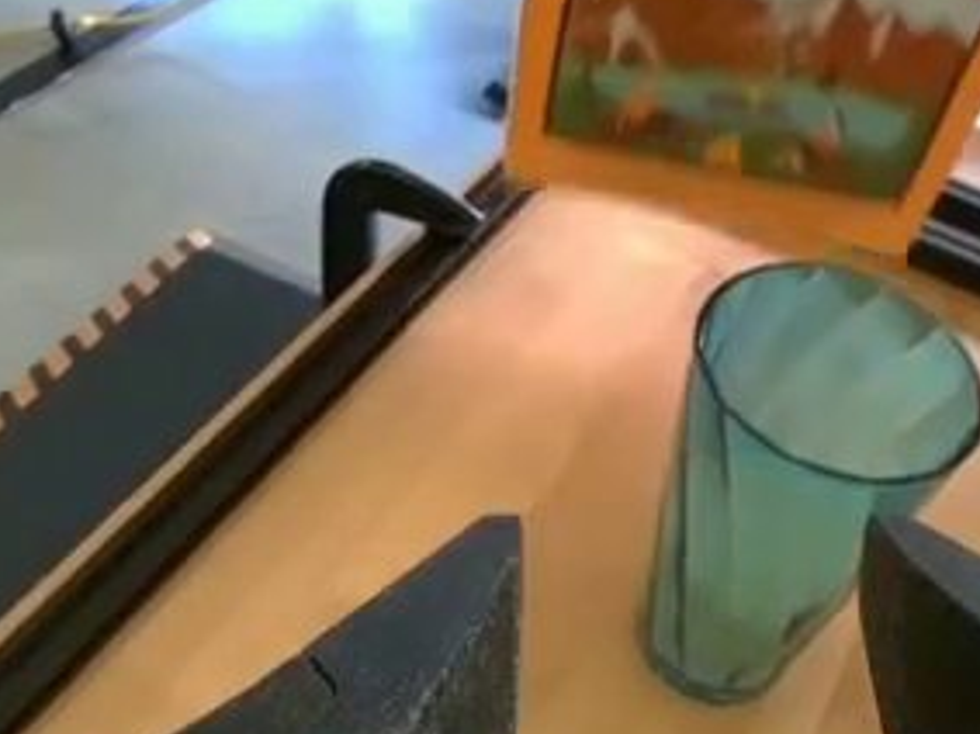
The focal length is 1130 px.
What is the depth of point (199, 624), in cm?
41.3
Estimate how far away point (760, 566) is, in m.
0.349
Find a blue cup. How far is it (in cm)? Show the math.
Pixel: (832, 396)
Edge pixels: (648, 606), (901, 299)
Size in pixels = sqrt((901 - 648)^2 + (606 - 299)^2) = 398 px
Real size ≈ 14.2 cm
Depth = focal length * real size / size in pixels = 1130 * 14.2 / 398 = 40.3 cm
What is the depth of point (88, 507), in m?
1.377
